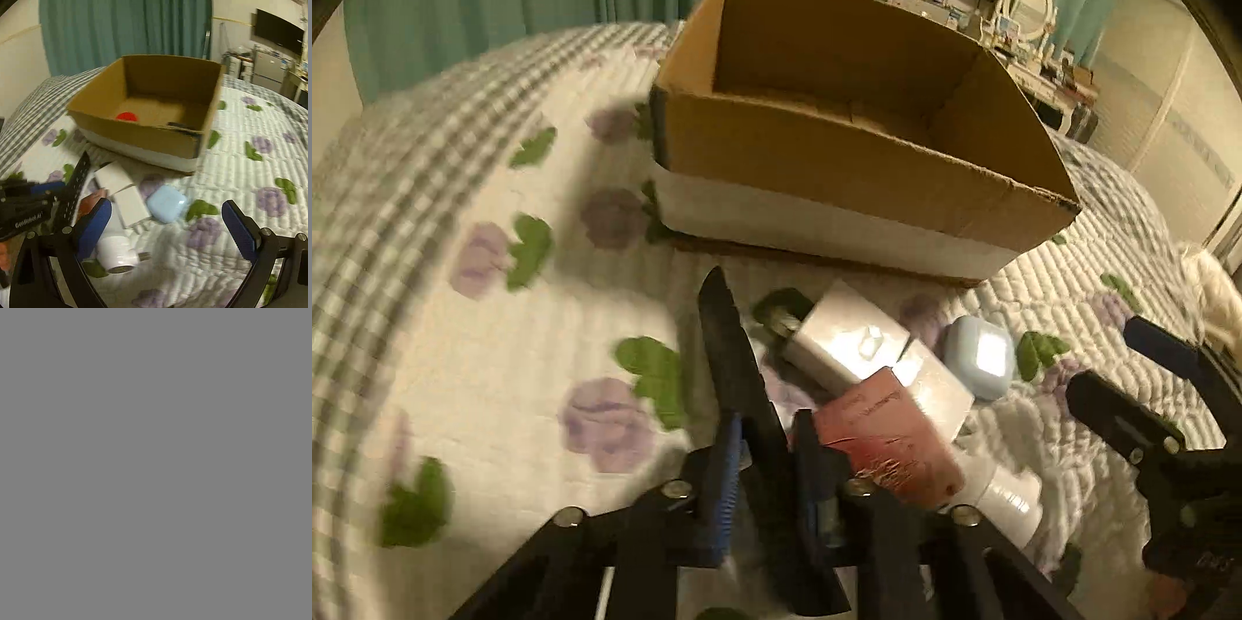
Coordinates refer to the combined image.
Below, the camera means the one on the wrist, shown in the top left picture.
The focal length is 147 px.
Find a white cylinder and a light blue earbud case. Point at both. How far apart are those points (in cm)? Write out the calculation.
White cylinder: at (118, 253), depth: about 12.3 cm
Light blue earbud case: at (166, 206), depth: about 18.9 cm
Difference across the image: about 6.2 cm
Depth difference = 18.9 - 12.3 = 6.6 cm
Straight-line distance = sqrt(difference across the image^2 + depth difference^2) = sqrt(6.2^2 + 6.6^2) = 9.1 cm
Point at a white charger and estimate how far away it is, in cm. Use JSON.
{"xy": [132, 209], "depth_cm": 19.1}
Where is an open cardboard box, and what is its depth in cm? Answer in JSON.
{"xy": [144, 135], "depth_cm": 16.7}
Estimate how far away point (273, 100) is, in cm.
33.2
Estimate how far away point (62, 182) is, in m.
0.174
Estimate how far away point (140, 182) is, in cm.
23.0
